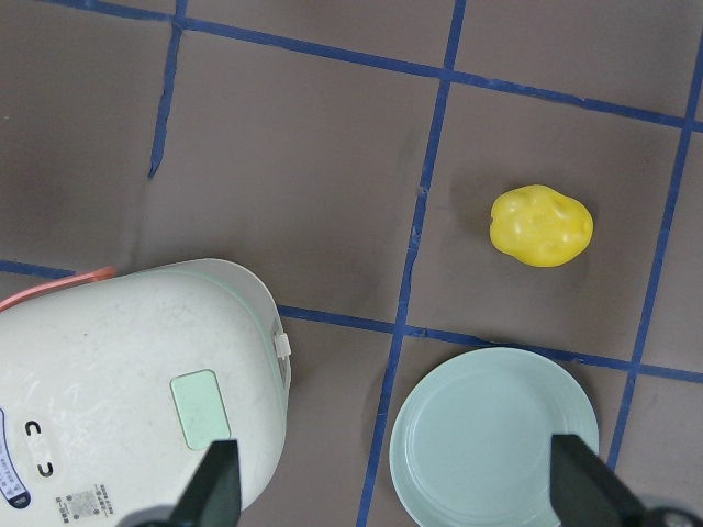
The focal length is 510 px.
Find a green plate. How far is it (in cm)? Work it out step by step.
Pixel: (477, 423)
Edge pixels: (391, 437), (598, 437)
Size in pixels = 598 - 391 = 207 px
Real size ≈ 20.1 cm
Distance from the camera = focal length · real size / size in pixels = 510 · 20.1 / 207 = 49.5 cm
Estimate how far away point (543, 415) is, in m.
0.493
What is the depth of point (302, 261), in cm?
47.4
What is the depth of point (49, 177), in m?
0.454
